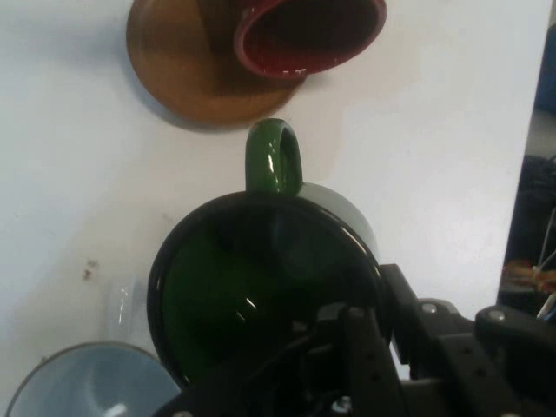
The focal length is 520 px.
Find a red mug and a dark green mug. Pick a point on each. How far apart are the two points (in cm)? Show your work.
Red mug: pixel (287, 38), depth: about 37.5 cm
Dark green mug: pixel (274, 251), depth: about 22.0 cm
Offset in the image plane: about 13.9 cm
Depth offset = 37.5 - 22.0 = 15.5 cm
Distance = sqrt(offset in the image plane^2 + depth offset^2) = sqrt(13.9^2 + 15.5^2) = 20.8 cm
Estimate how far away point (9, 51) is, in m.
0.43
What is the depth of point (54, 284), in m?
0.40
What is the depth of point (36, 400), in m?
0.31
